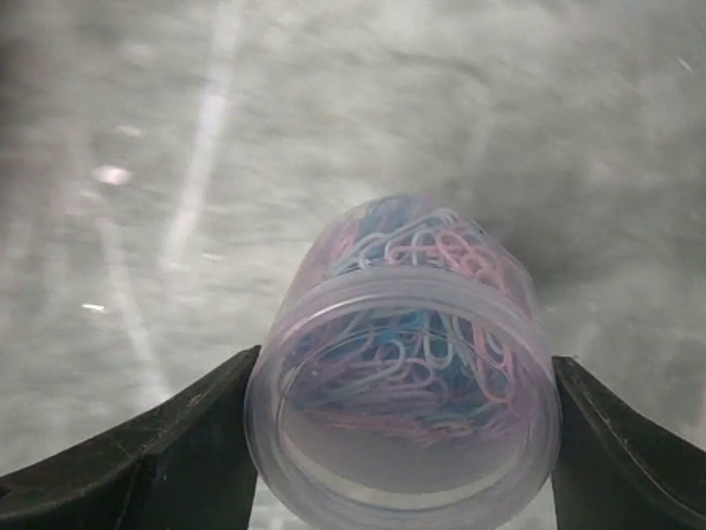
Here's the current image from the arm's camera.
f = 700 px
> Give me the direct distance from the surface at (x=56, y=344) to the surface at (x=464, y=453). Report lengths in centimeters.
16.9 cm
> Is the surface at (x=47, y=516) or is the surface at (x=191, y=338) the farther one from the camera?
The surface at (x=191, y=338)
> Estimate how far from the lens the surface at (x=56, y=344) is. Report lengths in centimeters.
24.6 cm
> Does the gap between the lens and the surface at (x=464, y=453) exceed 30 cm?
No
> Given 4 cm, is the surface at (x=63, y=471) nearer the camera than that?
No
